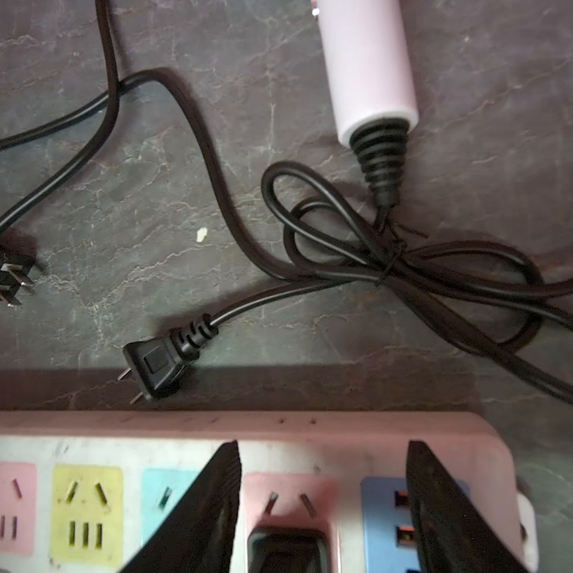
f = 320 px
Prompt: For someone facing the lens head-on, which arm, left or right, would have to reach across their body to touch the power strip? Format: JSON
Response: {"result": "left"}

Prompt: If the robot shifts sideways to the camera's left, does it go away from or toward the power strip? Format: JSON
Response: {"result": "toward"}

